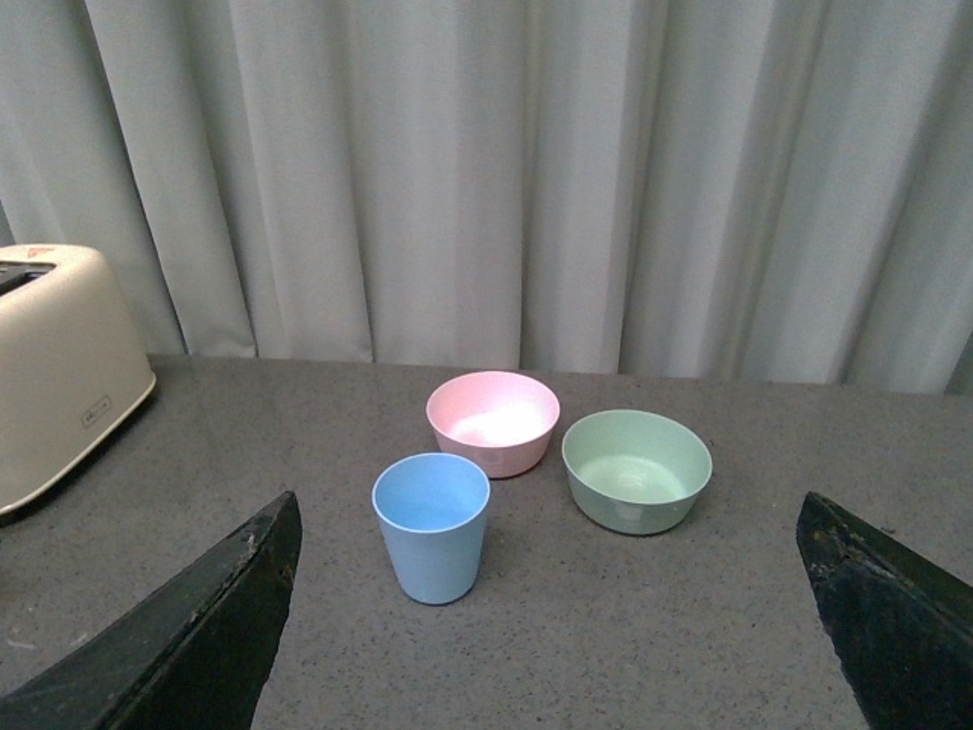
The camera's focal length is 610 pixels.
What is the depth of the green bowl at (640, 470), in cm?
49.8
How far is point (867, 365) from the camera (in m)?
0.70
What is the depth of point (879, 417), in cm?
62.1
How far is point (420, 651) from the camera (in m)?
0.39
